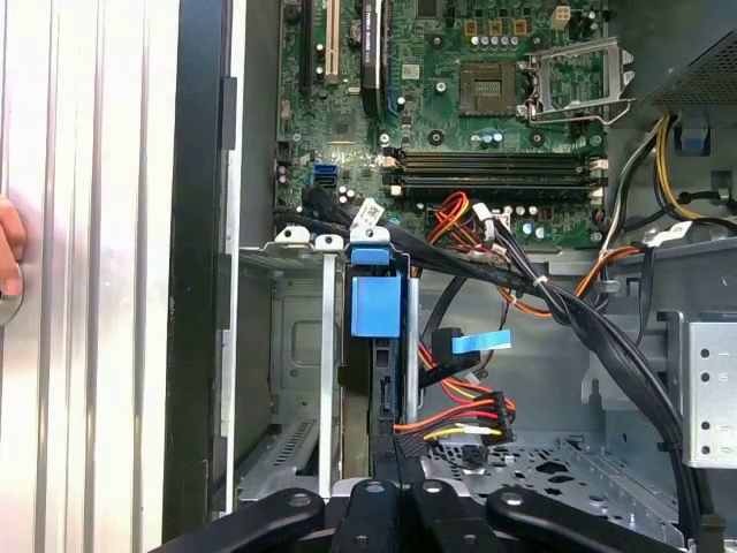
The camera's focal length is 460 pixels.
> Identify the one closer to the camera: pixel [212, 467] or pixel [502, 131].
pixel [212, 467]
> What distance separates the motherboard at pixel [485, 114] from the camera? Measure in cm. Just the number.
34.1
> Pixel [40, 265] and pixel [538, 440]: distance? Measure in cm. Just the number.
42.1
